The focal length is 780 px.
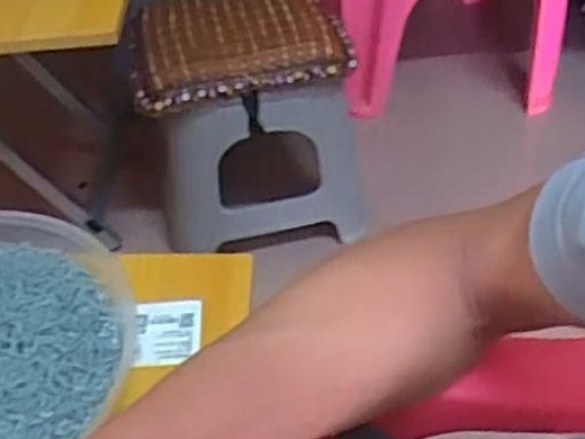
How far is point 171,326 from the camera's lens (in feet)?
1.647

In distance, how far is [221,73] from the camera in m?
1.030

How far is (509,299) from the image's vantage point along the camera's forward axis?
1.378 feet

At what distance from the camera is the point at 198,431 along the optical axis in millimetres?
352

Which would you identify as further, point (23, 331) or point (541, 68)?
point (541, 68)

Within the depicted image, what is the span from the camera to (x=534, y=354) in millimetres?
470

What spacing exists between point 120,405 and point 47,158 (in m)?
0.995

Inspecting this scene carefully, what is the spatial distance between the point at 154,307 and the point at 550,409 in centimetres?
24.5

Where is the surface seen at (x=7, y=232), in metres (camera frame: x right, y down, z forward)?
(-0.193, 0.009, 0.520)

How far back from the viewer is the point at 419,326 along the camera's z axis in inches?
16.17

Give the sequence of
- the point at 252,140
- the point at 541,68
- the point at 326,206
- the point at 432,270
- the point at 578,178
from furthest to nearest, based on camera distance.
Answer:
the point at 541,68 > the point at 326,206 > the point at 252,140 > the point at 432,270 > the point at 578,178

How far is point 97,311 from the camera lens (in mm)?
485

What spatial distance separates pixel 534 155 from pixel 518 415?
111.3 cm

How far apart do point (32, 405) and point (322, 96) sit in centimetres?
72.3

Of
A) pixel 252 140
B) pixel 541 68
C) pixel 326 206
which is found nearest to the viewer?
pixel 252 140

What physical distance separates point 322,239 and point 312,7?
14.41 inches

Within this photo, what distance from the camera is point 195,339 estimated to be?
498mm

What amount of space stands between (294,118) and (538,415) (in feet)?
2.242

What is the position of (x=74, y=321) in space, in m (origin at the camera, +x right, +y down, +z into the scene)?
(-0.134, 0.062, 0.481)

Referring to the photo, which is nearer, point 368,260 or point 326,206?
point 368,260

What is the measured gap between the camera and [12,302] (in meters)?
0.495

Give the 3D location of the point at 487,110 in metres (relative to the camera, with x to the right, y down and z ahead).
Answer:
(0.354, -0.200, 1.445)
